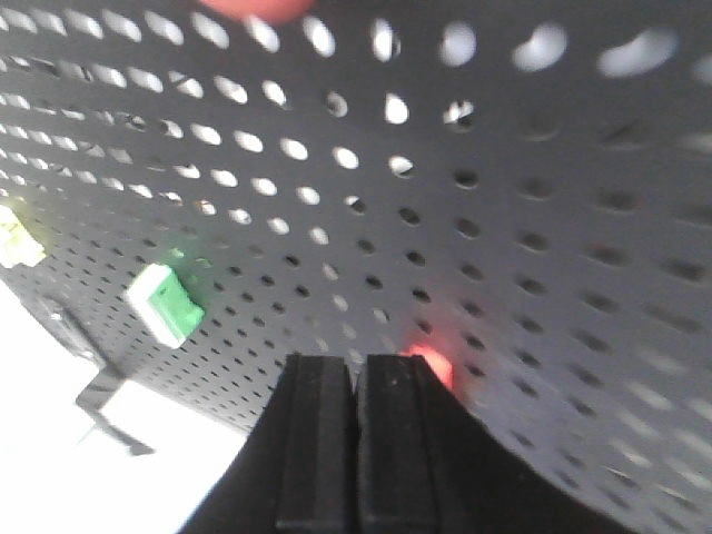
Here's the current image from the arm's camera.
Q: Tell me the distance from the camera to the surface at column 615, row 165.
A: 0.117 m.
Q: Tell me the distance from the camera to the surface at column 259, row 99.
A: 0.153 m.
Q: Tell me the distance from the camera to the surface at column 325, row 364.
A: 0.101 m.
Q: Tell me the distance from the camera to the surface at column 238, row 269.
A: 0.225 m.
